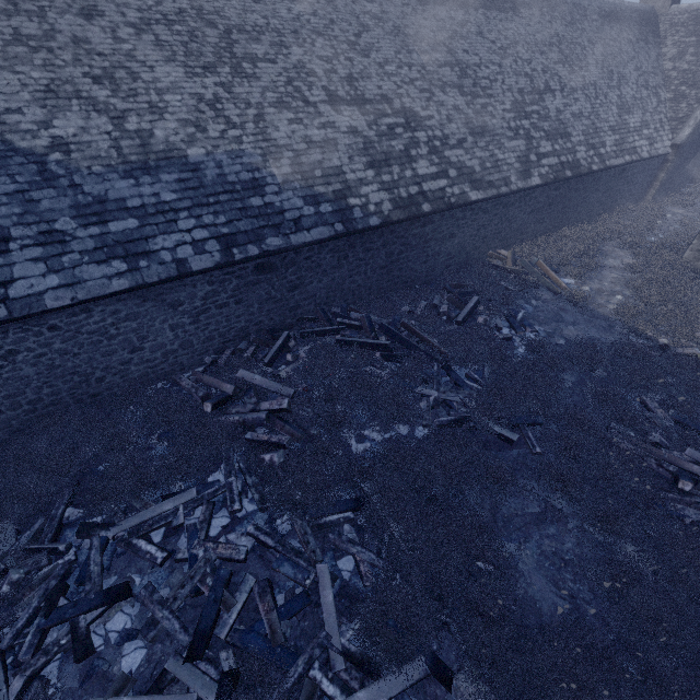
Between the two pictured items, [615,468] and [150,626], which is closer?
[150,626]

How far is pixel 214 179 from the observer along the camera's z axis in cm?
830

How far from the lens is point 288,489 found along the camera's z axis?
631 cm

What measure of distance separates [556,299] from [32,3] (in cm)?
1588

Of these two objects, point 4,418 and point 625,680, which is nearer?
point 625,680

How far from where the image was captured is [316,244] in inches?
361

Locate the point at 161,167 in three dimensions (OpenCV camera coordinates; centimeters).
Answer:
(-423, -409, 786)

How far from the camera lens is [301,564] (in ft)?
18.6

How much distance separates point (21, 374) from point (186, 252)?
13.4 ft

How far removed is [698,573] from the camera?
5.48 m

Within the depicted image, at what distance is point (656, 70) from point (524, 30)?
35.3 feet

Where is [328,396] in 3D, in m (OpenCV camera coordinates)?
(-0.51, 1.10, 8.29)

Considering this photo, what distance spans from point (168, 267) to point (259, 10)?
8.41 metres

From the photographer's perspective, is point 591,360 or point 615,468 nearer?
point 615,468

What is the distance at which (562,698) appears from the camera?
4.25 metres

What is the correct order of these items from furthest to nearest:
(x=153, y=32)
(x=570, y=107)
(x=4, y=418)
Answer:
(x=570, y=107) → (x=153, y=32) → (x=4, y=418)

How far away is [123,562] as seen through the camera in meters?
5.80

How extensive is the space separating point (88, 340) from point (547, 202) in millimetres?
16774

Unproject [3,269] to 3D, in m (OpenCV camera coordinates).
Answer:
(-6.32, -1.47, 6.39)

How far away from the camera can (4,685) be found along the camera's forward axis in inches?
178

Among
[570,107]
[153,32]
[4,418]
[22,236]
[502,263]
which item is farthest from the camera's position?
[570,107]

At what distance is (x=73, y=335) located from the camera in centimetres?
721

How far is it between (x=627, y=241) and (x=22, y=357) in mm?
21276
